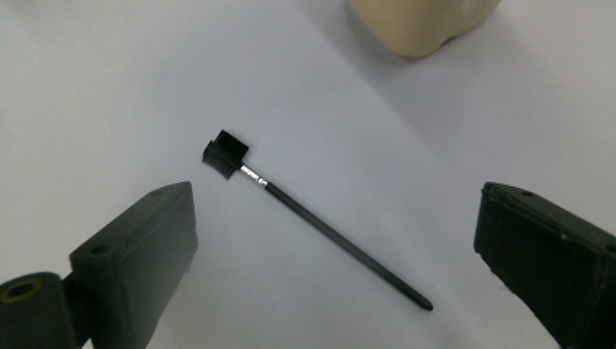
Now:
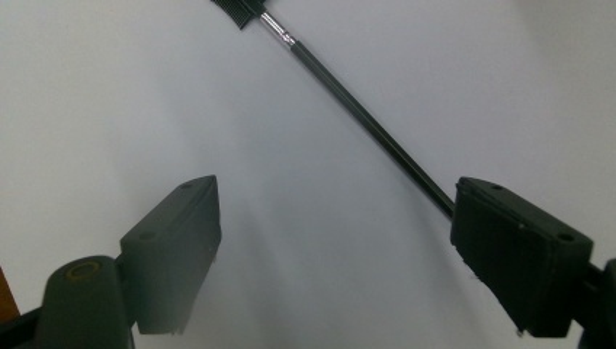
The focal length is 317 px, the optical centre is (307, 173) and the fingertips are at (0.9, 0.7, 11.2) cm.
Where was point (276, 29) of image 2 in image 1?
[252, 176]
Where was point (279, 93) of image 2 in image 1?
[260, 222]
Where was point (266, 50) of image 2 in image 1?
[246, 191]
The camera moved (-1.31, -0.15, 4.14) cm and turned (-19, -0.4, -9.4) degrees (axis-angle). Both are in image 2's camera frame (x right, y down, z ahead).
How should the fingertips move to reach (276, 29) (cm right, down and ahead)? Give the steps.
Same point in image 1: (252, 176)
Lens distortion: small
Corrected for the turn = (252, 176) rotated by (19, 0.4, 9.4) degrees = (260, 58)
Shift in y = 58 - 29 = 29 px
Pixels from centre = 58 - 173 = -115 px
Depth = (focal length * move down - pixels from centre * move ahead) / shift = (317 * (-0.15) - (-115) * 4.14) / 29 = (-47.55 - (-476.1)) / 29 = 428.55 / 29 = 14.8 cm
Right of the camera = (x - centre x) * depth / focal length = (276 - 307) * 14.8 / 317 = -1.4 cm
Down from the camera = (y - centre y) * depth / focal length = (29 - 173) * 14.8 / 317 = -6.7 cm
From the fingertips = (right, down, depth) - fingertips = (-1.4, -6.7, 14.8) - (0.9, 0.7, 11.2) = (-2.3, -7.4, 3.6) cm
Between the fingers? no
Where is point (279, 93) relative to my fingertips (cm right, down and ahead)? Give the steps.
Same point in image 1: (260, 222)
Lens distortion: small
Corrected for the turn = (260, 222) rotated by (19, 0.4, 9.4) degrees = (263, 108)
Shift in x = 263 - 279 = -16 px
Pixels from centre = 263 - 307 = -44 px
Depth = (focal length * move right - pixels from centre * move ahead) / shift = (317 * (-1.31) - (-44) * 4.14) / (-16) = (-415.27 - (-182.16)) / (-16) = -233.11 / (-16) = 14.6 cm
Right of the camera = (x - centre x) * depth / focal length = (279 - 307) * 14.6 / 317 = -1.3 cm
Down from the camera = (y - centre y) * depth / focal length = (93 - 173) * 14.6 / 317 = -3.7 cm
From the fingertips = (right, down, depth) - fingertips = (-1.3, -3.7, 14.6) - (0.9, 0.7, 11.2) = (-2.2, -4.4, 3.4) cm
Between the fingers? no
